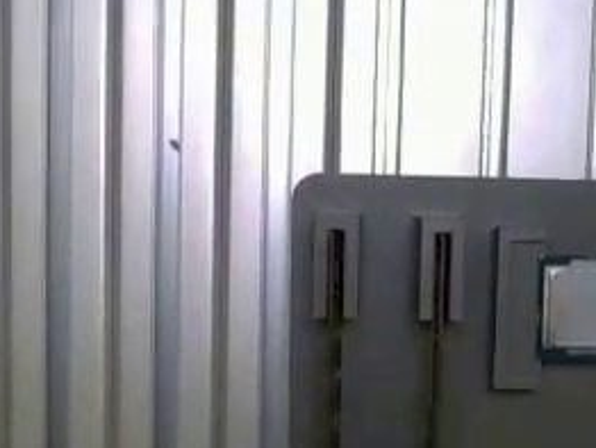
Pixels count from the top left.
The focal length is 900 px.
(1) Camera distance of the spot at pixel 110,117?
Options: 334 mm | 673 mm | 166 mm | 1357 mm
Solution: 334 mm
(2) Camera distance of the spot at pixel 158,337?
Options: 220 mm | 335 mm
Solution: 335 mm
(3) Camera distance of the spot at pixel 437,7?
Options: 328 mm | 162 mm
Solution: 328 mm
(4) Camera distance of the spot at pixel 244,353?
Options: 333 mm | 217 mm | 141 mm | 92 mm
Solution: 333 mm
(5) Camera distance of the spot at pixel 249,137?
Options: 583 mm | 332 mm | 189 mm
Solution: 332 mm
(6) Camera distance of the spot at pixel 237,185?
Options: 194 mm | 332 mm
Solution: 332 mm
